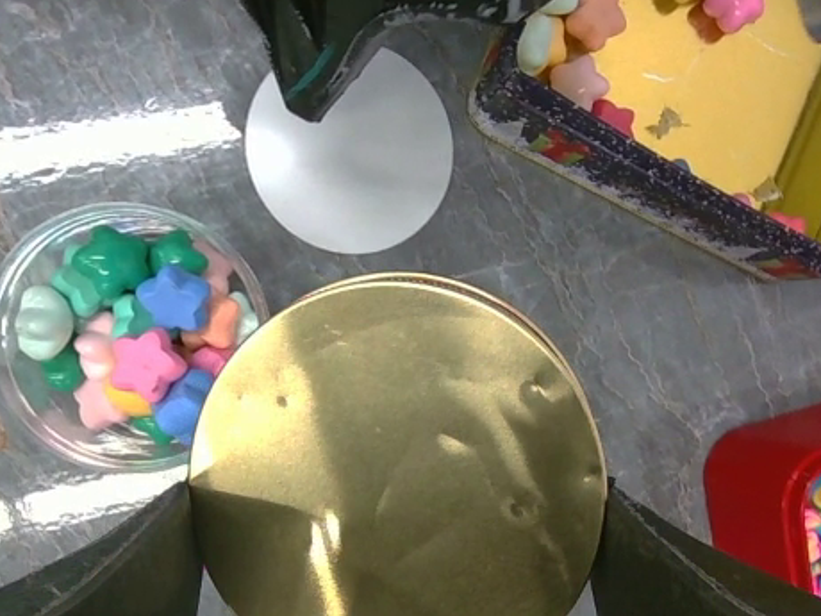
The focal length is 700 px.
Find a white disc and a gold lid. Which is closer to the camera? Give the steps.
White disc: at (354, 181), depth ≈ 27.4 cm
Gold lid: at (398, 479), depth ≈ 13.2 cm
Comparison: 13.2 < 27.4
Answer: gold lid
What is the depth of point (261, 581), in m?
0.137
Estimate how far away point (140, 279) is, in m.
0.228
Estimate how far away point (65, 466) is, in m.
0.268
